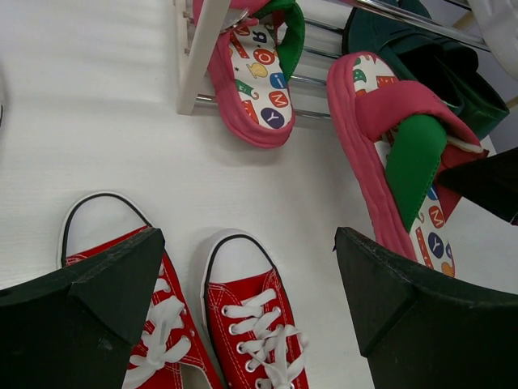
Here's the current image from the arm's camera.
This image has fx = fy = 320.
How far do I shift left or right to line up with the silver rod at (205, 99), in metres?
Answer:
Left: 0.058 m.
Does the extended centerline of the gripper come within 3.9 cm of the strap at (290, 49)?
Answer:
Nope.
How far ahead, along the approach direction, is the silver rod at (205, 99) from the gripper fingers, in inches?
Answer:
Roughly 9.5 in.
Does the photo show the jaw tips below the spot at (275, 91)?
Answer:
Yep.
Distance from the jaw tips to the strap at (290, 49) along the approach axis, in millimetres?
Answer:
Roughly 290 mm.
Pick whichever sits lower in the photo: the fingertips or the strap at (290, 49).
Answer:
The fingertips.
